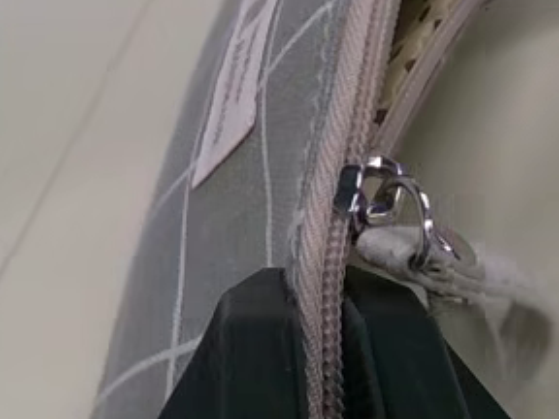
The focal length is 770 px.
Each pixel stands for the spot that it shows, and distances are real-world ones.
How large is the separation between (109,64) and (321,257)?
25.7 centimetres

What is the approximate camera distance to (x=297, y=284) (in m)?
0.082

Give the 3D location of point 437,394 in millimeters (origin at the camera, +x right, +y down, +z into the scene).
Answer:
(14, 17, 69)

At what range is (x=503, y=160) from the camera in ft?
0.516

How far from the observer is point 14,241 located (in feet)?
0.937

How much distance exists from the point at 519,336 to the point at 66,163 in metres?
0.208

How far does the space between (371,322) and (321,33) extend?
0.057 meters

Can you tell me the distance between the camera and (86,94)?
12.57 inches

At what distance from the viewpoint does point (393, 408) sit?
67 mm

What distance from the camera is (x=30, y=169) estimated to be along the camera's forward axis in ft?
1.029

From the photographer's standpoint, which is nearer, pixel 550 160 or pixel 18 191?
pixel 550 160

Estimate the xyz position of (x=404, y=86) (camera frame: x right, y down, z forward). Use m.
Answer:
(0.019, -0.018, 0.118)

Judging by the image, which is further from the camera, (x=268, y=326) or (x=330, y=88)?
(x=330, y=88)

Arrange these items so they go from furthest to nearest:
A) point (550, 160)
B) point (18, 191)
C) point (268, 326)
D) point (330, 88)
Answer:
point (18, 191) → point (550, 160) → point (330, 88) → point (268, 326)

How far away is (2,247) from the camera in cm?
28.9

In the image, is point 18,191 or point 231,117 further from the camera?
point 18,191

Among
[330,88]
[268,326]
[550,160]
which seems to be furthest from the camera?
[550,160]

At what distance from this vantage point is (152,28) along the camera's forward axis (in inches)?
12.37

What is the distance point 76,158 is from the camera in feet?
0.960

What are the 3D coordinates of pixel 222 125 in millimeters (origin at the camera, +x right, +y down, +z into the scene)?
(-12, -17, 155)

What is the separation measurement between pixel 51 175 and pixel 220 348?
0.791 feet

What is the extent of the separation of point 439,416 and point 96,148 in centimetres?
23.8
